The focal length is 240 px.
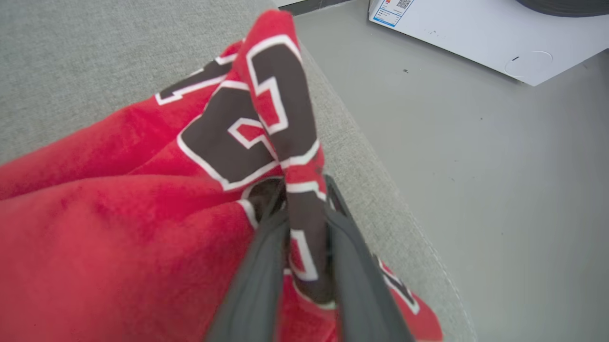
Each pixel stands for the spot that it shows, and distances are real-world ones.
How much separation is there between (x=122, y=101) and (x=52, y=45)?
0.06m

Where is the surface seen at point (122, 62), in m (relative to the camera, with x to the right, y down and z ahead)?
(-0.102, -0.059, 0.128)

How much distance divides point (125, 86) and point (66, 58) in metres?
0.04

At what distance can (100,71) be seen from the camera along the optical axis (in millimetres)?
122

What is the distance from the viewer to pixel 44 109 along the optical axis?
108 mm

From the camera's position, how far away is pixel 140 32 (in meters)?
0.14

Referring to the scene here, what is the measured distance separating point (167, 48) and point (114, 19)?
38 mm

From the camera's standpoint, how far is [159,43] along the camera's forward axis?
0.455ft

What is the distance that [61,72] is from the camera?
4.58 inches

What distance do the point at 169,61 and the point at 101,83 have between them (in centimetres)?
3.7

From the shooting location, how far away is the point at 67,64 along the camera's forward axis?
0.390 ft

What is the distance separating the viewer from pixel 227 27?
0.518ft

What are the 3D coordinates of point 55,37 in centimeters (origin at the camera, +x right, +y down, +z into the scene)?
(-14.0, -7.4, 12.3)

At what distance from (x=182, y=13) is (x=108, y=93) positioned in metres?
0.08

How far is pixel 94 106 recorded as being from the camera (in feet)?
0.38

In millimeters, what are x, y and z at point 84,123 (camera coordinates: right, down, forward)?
(-107, -21, 110)

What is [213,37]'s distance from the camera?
151 millimetres
